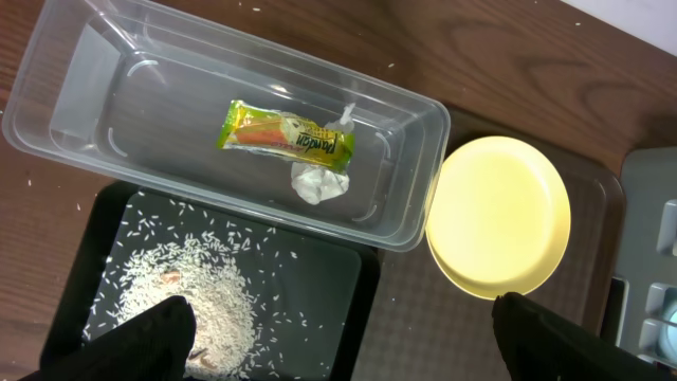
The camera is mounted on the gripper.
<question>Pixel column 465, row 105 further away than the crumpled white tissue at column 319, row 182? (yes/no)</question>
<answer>Yes</answer>
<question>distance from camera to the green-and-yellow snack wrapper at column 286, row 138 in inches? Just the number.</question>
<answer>13.3</answer>
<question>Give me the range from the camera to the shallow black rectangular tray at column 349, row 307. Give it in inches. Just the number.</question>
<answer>14.9</answer>
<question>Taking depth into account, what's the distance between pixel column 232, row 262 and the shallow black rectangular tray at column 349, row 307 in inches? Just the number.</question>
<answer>5.3</answer>
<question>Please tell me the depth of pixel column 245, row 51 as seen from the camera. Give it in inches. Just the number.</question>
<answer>12.4</answer>
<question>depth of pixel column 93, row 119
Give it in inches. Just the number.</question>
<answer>13.1</answer>
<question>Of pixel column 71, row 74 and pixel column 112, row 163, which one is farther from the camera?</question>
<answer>pixel column 112, row 163</answer>
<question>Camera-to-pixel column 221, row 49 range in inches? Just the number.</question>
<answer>12.8</answer>
